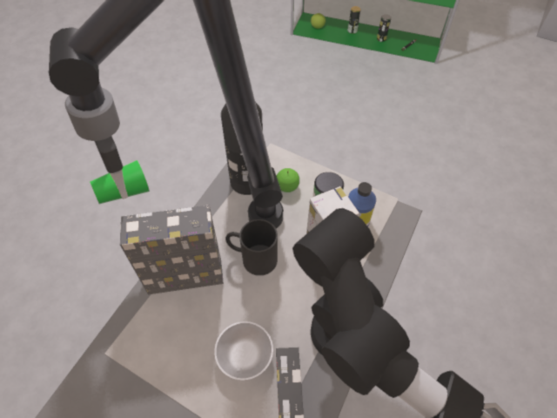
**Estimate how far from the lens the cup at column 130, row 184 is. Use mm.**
856

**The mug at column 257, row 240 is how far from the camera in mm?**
1032

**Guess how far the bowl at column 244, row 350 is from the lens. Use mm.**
914

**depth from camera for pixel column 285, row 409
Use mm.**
821

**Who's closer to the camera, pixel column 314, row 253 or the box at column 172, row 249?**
pixel column 314, row 253

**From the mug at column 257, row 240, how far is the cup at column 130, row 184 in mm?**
311

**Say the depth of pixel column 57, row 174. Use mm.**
1959

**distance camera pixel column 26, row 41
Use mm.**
2475

